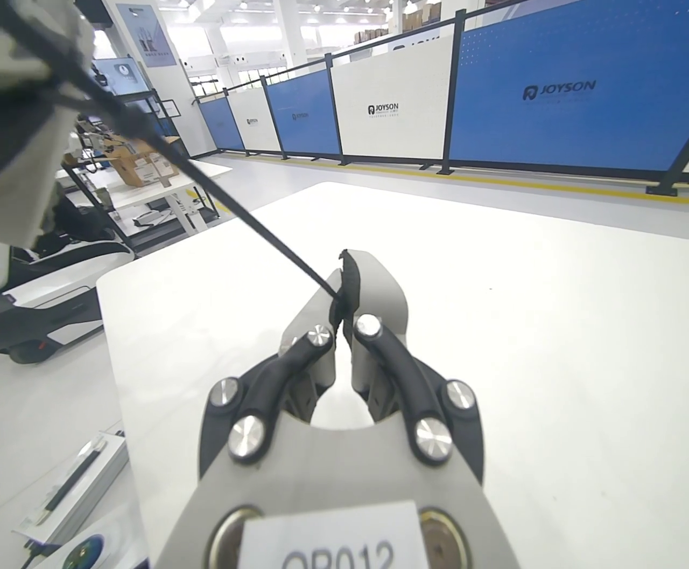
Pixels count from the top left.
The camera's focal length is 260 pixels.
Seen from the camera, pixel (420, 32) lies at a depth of 190 cm.
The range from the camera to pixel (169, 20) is 392 cm.
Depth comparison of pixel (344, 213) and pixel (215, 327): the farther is pixel (344, 213).
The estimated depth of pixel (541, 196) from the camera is 166 cm.
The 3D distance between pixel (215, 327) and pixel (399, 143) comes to 262 cm.
